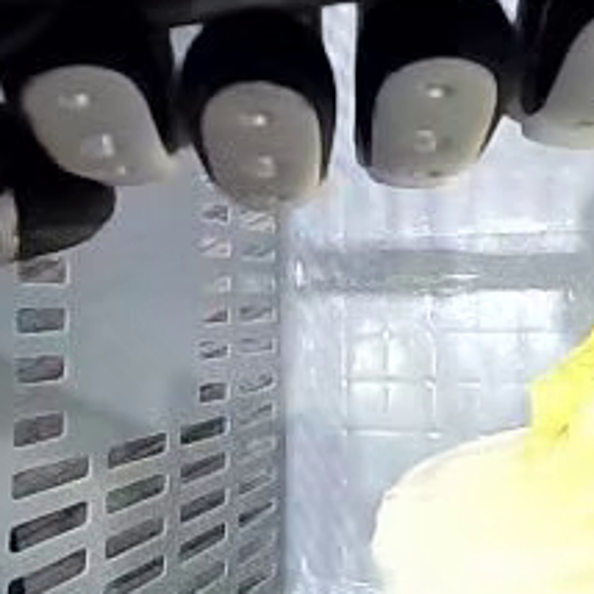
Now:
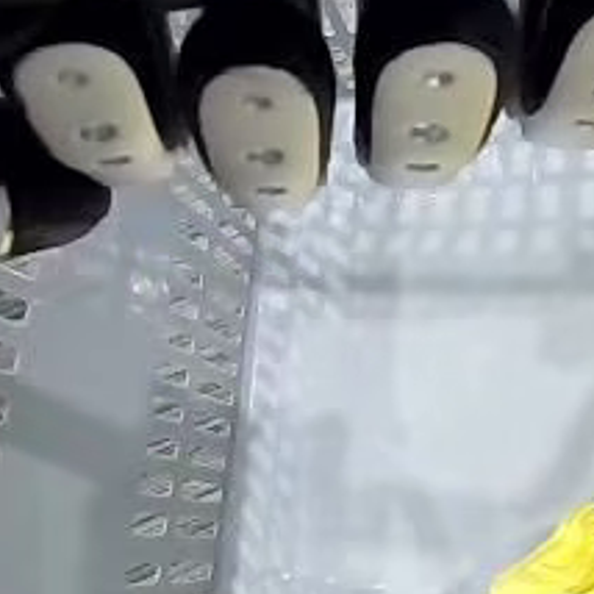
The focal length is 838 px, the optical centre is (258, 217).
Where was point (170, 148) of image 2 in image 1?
on the gripper
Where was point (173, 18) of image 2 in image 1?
on the gripper
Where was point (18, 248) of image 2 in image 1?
on the gripper
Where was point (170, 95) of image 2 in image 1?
on the gripper
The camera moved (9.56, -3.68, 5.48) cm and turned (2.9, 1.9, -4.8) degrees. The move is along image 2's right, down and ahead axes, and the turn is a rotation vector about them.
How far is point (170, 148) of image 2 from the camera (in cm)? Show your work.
In image 1: it moves with the camera, so can't triangulate
Depth: about 9.3 cm
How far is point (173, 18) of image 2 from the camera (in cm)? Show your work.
In image 1: it moves with the camera, so can't triangulate
Depth: about 8.7 cm
